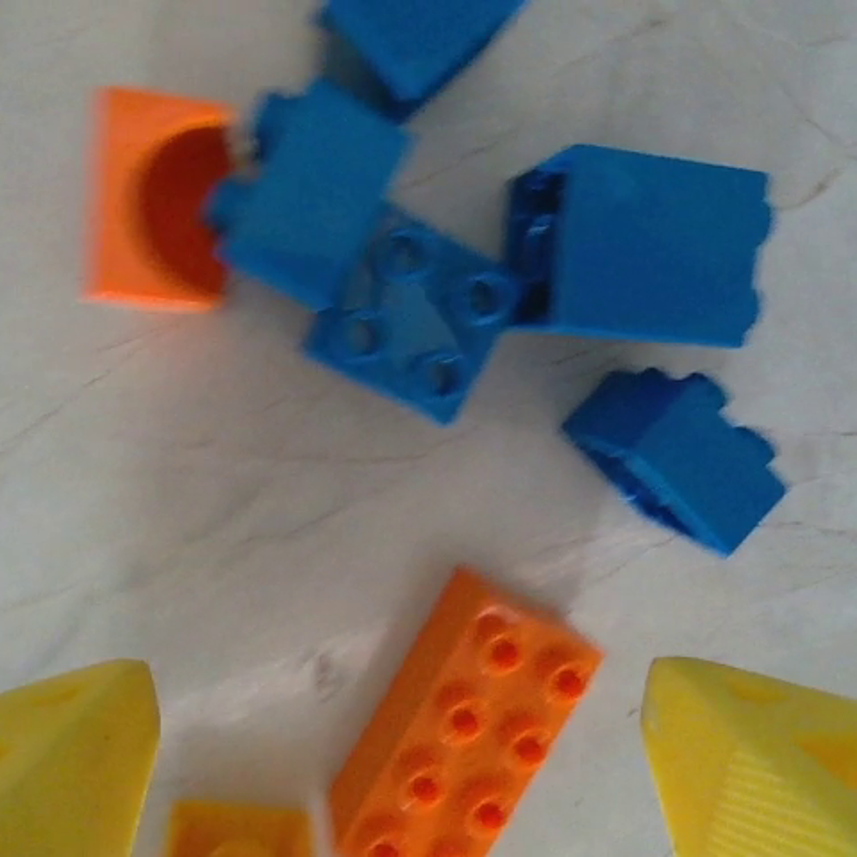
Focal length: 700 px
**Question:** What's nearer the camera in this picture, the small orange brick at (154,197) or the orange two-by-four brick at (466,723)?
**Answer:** The small orange brick.

